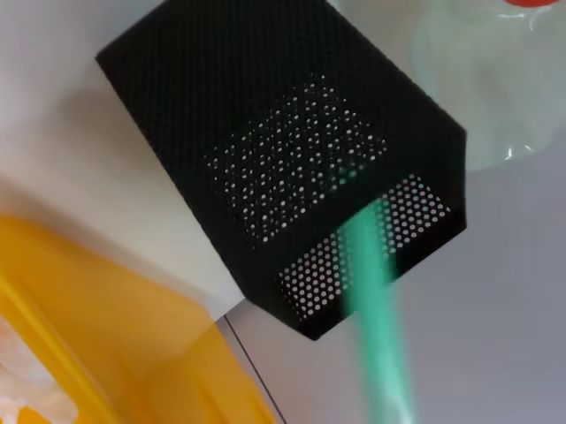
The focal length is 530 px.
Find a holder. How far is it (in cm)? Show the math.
Location: (283, 159)
Opposite edges: (190, 208), (388, 60)
Span in the image = √((388 - 190)² + (208 - 60)²) = 247 px
True span ≈ 7.0 cm
Depth = focal length · true span / span in the image = 530 · 7.0 / 247 = 15.0 cm
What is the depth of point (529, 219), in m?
0.36
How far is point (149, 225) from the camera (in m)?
0.28
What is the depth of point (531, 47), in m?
0.32
